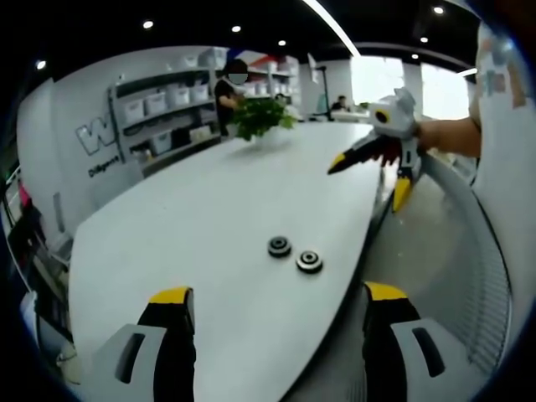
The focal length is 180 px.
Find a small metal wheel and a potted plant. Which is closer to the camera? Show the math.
Small metal wheel: pixel (310, 263), depth ≈ 27.2 cm
Potted plant: pixel (257, 116), depth ≈ 81.4 cm
Compare the depths: 27.2 < 81.4
Closer to the camera: small metal wheel
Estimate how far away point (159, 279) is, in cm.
28.3
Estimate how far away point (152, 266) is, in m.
0.31
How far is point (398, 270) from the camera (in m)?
0.23
